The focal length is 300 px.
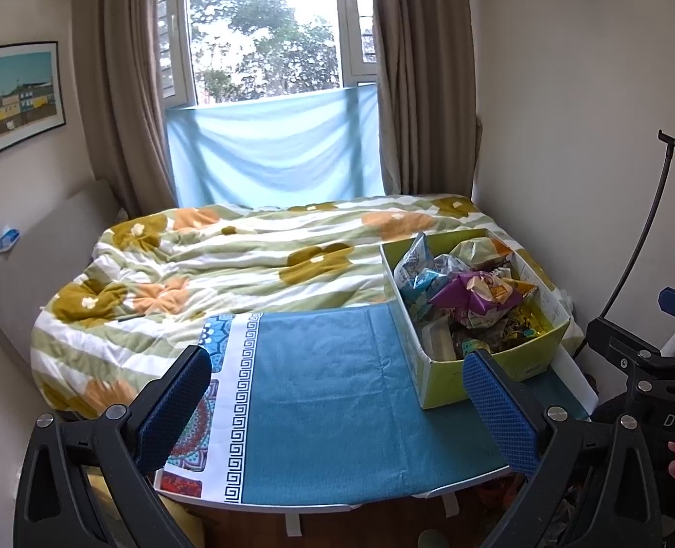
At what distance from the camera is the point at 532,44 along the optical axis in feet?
2.329

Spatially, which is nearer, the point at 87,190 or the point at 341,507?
the point at 341,507

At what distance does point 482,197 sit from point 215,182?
1574 mm

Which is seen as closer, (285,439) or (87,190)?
(285,439)

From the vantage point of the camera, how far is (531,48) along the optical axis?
72.6 cm

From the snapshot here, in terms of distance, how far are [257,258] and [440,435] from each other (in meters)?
0.993

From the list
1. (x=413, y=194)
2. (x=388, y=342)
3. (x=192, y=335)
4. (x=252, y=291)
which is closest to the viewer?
(x=388, y=342)

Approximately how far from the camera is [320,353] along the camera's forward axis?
1.885 ft

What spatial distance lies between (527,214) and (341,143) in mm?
1072

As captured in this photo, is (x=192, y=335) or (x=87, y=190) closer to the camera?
(x=192, y=335)

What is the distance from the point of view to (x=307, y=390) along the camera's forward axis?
1.652ft

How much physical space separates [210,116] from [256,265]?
97.0cm

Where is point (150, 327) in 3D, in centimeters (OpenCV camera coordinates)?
(-68.2, 19.9, 92.8)

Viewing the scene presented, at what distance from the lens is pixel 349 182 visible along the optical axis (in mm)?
1748

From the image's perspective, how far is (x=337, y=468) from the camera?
379mm

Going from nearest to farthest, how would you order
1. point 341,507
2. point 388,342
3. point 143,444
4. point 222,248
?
1. point 143,444
2. point 341,507
3. point 388,342
4. point 222,248

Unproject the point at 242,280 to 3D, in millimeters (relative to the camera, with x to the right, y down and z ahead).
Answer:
(-367, 24, 1125)

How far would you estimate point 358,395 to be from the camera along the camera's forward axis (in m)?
0.487

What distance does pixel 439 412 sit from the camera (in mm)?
440

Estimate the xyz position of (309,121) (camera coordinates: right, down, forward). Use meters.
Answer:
(-0.160, -0.854, 1.522)

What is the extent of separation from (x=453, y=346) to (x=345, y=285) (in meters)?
0.589

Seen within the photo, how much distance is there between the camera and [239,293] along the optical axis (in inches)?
41.74

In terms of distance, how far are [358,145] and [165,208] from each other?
119.7 centimetres
